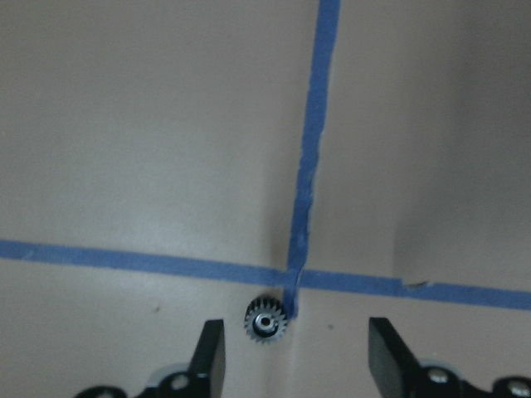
For a 0.045 m opening, is the bearing gear narrow enough?
Answer: yes
